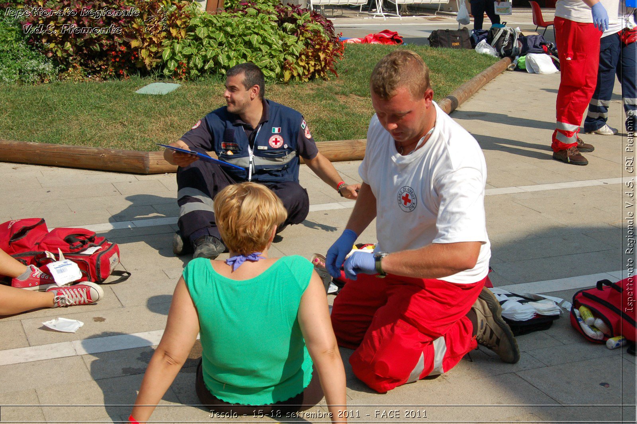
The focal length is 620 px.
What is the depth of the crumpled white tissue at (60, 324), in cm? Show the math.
Edge pixels: (43, 322), (79, 328)
Actual size ≈ 19.6 cm
Apparent size = √((79 − 43)² + (328 − 322)²) = 36 px
Distance from the camera = focal length × actual size ÷ apparent size = 620 × 19.6 ÷ 36 = 337.6 cm
